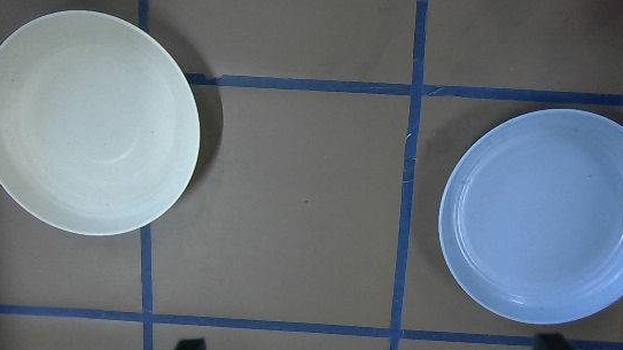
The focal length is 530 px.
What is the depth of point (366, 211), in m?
0.505
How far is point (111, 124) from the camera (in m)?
0.491
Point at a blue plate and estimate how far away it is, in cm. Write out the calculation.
Position in the image: (552, 210)
Endpoints: (551, 109), (551, 323)
Apparent span = 323 - 109 = 214 px
Physical span: about 20.3 cm
Distance from the camera = focal length * physical span / apparent span = 530 * 20.3 / 214 = 50.3 cm
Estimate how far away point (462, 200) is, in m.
0.496
